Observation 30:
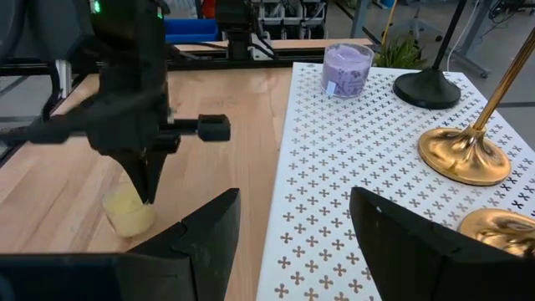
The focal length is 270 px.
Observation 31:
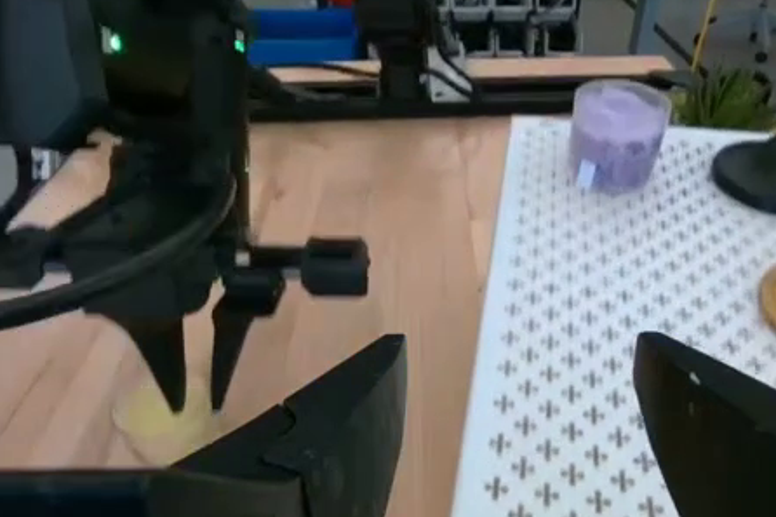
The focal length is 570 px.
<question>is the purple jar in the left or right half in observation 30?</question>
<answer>Right.</answer>
